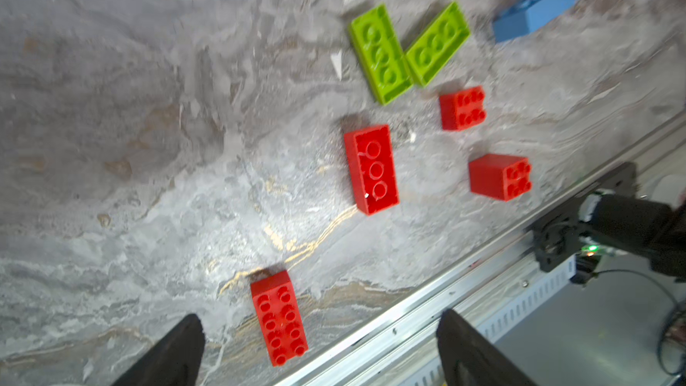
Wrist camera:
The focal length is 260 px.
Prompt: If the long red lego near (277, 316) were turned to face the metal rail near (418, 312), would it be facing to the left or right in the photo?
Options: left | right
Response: right

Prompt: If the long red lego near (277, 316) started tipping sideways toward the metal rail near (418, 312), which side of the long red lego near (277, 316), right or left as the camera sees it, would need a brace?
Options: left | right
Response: right

